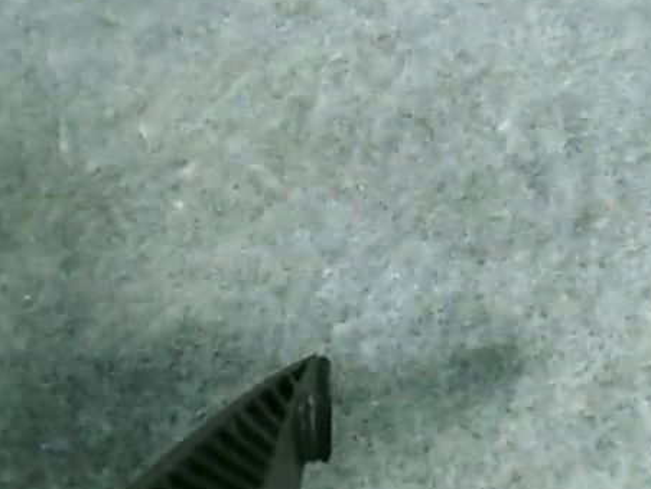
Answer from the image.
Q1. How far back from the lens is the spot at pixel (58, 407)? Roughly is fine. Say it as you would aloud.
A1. sixteen centimetres

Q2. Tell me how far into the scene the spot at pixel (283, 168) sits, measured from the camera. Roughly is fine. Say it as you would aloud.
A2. seventeen centimetres

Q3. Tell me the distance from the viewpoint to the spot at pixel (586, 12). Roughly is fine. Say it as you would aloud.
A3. seventeen centimetres

